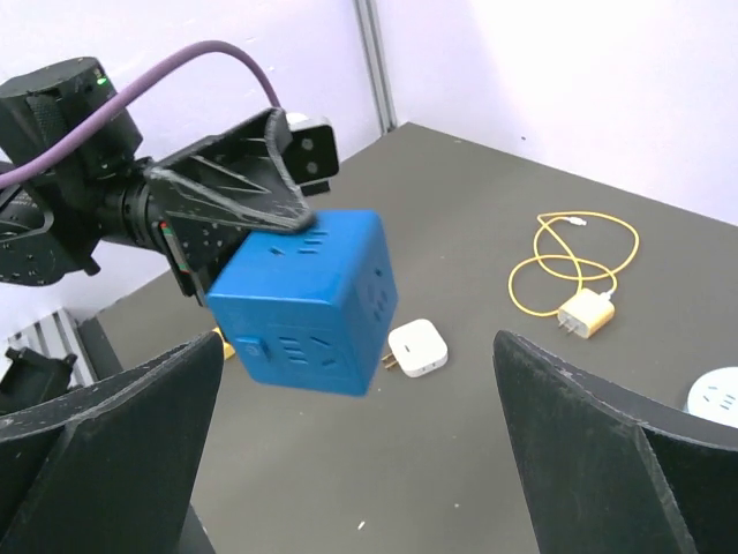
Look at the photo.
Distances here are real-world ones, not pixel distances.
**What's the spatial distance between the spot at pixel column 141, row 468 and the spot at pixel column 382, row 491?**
38.1 centimetres

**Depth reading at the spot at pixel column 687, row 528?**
6.2 centimetres

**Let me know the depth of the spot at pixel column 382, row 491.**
43.4 centimetres

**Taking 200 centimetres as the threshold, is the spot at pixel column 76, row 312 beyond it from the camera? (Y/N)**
N

